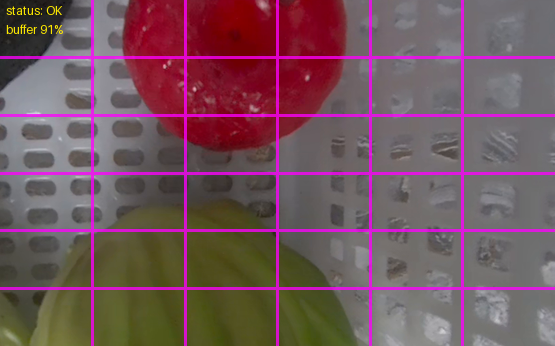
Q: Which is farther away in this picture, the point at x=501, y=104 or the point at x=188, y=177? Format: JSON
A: {"estimate": "point at x=188, y=177"}
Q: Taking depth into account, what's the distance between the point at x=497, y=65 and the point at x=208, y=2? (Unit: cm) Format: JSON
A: {"estimate_cm": 6.3}
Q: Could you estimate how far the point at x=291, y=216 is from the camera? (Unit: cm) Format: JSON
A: {"estimate_cm": 16.9}
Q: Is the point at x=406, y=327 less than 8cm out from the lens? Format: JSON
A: {"estimate": false}
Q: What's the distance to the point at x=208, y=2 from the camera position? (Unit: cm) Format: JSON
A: {"estimate_cm": 10.9}
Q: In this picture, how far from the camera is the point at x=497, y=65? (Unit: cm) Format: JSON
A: {"estimate_cm": 10.4}
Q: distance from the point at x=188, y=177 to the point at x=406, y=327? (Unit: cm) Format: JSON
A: {"estimate_cm": 8.3}
